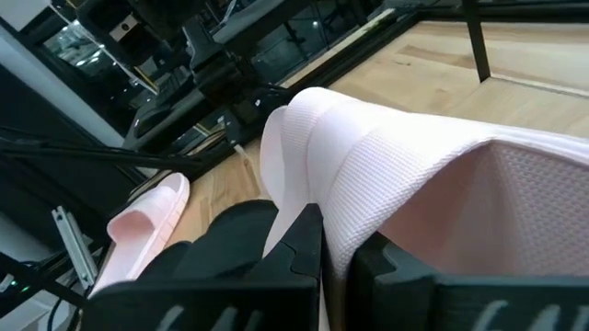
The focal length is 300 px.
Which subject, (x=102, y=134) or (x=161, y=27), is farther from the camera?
(x=102, y=134)

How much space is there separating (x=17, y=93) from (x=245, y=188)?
332.5cm

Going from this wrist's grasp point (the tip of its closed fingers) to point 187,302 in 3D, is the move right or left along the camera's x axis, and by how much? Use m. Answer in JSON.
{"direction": "left", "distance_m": 0.024}

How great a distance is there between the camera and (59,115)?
2783 millimetres

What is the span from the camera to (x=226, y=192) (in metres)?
0.468

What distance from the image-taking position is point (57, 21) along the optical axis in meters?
2.874

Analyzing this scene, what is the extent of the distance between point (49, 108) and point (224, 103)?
10.320 feet

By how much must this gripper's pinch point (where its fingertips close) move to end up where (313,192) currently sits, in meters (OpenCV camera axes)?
(-0.005, -0.009, 0.007)

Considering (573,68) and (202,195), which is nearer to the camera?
(573,68)

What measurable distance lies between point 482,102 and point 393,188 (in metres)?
0.228

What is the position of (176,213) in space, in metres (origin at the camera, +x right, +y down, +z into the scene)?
(-0.198, 0.075, 0.478)

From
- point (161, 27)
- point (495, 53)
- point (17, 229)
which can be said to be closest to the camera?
point (161, 27)

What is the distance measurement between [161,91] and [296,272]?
114.2 cm

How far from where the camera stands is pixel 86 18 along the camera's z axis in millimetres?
254

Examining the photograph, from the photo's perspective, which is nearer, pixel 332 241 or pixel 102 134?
pixel 332 241

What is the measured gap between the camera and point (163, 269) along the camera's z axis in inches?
9.49

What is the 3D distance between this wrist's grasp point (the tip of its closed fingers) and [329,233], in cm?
2.6

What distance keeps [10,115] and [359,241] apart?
3580 millimetres

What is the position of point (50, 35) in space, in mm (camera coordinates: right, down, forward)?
(-2449, -1289, 2893)

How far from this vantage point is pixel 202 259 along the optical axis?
7.51 inches

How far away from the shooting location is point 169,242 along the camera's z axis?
0.448 metres

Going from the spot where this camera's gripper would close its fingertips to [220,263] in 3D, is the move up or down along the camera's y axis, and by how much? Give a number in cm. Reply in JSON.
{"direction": "down", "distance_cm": 3.9}

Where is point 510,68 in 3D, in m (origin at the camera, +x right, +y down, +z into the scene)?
(0.237, -0.111, 0.333)

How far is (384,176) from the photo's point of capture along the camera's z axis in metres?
0.080

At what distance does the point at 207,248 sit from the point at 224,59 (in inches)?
14.77

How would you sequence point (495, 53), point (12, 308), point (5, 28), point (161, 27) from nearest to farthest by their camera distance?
point (161, 27) → point (495, 53) → point (12, 308) → point (5, 28)

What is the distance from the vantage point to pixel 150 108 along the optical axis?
36.10 inches
